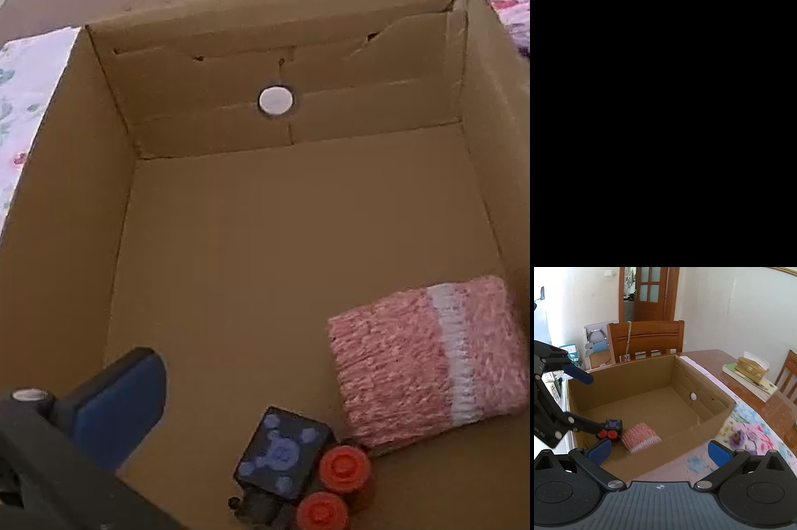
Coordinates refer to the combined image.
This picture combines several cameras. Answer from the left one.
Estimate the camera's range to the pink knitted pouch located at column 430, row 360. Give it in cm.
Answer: 26.2 cm
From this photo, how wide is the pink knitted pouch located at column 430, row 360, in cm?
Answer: 8.0 cm
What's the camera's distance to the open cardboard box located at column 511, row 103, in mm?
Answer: 294 mm
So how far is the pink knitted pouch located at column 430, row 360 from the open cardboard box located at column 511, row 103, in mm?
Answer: 122 mm
